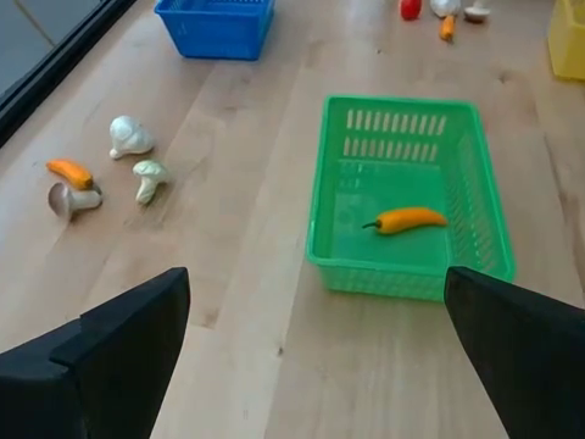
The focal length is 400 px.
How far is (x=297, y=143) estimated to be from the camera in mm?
356

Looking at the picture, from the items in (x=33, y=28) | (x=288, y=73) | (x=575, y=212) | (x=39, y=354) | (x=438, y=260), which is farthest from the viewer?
(x=33, y=28)

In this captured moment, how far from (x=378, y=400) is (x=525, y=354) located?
0.549 feet

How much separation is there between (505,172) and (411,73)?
152 mm

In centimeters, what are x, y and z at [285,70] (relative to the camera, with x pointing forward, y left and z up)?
(42.6, 0.7, 16.0)

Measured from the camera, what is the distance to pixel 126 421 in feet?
0.24

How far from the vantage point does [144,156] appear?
35.0 cm

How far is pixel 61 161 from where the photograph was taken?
1.095 ft

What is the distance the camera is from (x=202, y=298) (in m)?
0.27

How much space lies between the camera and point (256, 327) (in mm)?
253

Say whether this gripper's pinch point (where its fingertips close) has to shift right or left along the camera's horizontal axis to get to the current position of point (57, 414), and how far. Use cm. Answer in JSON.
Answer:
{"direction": "left", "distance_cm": 4.0}

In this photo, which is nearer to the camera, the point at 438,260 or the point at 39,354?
the point at 39,354

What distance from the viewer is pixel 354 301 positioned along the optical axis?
26.3cm

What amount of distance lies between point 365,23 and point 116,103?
30.4 centimetres

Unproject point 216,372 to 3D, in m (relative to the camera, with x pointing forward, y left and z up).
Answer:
(0.236, 0.046, -0.092)

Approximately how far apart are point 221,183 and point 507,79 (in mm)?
311

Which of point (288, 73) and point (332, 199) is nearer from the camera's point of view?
point (332, 199)

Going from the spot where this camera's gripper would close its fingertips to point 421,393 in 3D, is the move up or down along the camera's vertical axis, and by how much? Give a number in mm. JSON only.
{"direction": "down", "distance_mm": 80}

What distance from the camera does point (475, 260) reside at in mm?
246

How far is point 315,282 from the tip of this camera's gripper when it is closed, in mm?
164

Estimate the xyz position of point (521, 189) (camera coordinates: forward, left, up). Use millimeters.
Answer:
(320, -183, 24)

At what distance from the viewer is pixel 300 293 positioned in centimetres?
26.7

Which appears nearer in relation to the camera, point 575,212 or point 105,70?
point 575,212

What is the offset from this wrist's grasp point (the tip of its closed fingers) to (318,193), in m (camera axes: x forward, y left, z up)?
(0.137, -0.009, 0.036)

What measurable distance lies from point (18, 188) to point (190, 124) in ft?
0.52

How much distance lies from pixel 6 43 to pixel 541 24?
103.91 inches

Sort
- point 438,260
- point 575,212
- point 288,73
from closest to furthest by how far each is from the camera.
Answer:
point 438,260
point 575,212
point 288,73
